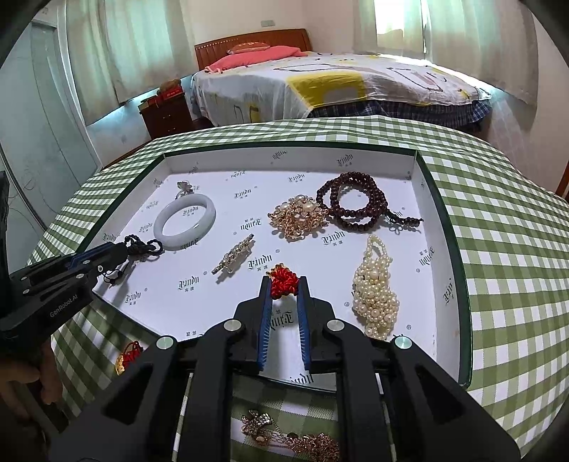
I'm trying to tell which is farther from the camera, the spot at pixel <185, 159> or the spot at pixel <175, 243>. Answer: the spot at pixel <185, 159>
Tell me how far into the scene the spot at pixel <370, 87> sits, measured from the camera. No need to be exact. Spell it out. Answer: four hundred seventy-one millimetres
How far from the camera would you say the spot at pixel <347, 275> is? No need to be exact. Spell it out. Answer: one hundred forty-six millimetres
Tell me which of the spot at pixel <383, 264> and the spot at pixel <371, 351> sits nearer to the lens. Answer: the spot at pixel <371, 351>
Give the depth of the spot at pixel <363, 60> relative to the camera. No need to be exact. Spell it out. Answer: nine hundred thirty-three millimetres
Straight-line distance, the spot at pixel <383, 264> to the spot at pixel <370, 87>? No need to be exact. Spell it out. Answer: five hundred sixty-two millimetres
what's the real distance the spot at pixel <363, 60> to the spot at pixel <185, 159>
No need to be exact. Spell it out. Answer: one thousand two hundred fifty-nine millimetres
